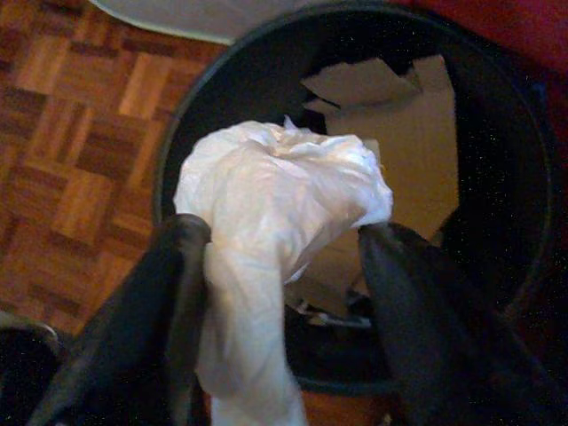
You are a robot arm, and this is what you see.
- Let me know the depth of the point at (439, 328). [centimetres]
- ~6.2 cm
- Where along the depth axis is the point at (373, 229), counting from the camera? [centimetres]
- ~8.9 cm
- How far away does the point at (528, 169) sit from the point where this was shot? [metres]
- ~0.255 m
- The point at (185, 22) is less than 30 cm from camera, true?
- No
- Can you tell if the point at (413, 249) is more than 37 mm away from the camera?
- Yes
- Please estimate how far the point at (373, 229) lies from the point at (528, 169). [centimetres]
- ~22.8 cm
